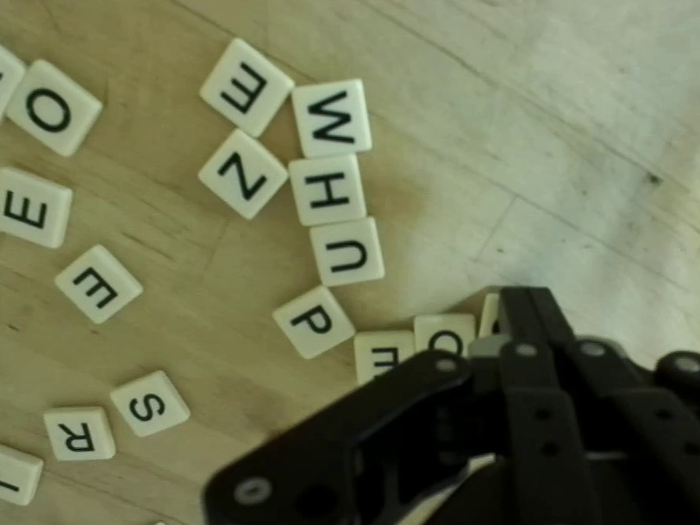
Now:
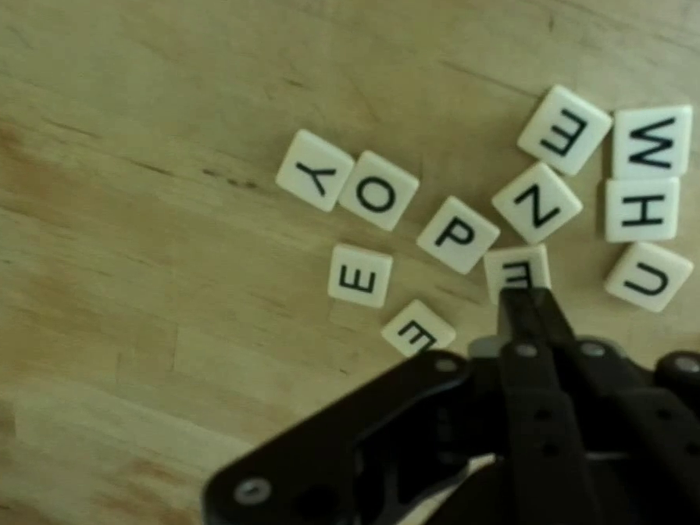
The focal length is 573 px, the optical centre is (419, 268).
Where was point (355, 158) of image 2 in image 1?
[27, 65]
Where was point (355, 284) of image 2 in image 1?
[23, 216]
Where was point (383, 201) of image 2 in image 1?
[58, 120]
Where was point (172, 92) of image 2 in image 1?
out of view
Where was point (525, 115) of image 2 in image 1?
[215, 53]
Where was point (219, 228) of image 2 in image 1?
out of view
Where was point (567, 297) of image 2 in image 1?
[263, 259]
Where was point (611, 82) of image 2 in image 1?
[301, 29]
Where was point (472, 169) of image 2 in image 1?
[161, 100]
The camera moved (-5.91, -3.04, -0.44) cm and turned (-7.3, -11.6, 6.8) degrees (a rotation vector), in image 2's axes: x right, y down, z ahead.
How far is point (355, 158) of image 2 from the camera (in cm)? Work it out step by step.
Match in image 1: (27, 65)
Lens distortion: small
With the camera's turn undone = (27, 65) rotated by (7.3, 11.6, -6.8) degrees = (142, 46)
Shift in x = 142 − 355 = -213 px
Pixels from centre = 142 − 419 = -277 px
Depth = (focal length × move right − pixels from centre × move ahead) ÷ shift = (573 × (-5.91) − (-277) × (-0.44)) ÷ (-213) = (-3386.43 − 121.88) ÷ (-213) = -3508.31 ÷ (-213) = 16.5 cm
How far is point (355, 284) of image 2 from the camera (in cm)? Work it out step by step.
Match in image 1: (23, 216)
Lens distortion: small
With the camera's turn undone = (23, 216) rotated by (7.3, 11.6, -6.8) degrees = (164, 188)
Shift in x = 164 − 355 = -191 px
Pixels from centre = 164 − 419 = -255 px
Depth = (focal length × move right − pixels from centre × move ahead) ÷ shift = (573 × (-5.91) − (-255) × (-0.44)) ÷ (-191) = (-3386.43 − 112.2) ÷ (-191) = -3498.63 ÷ (-191) = 18.3 cm
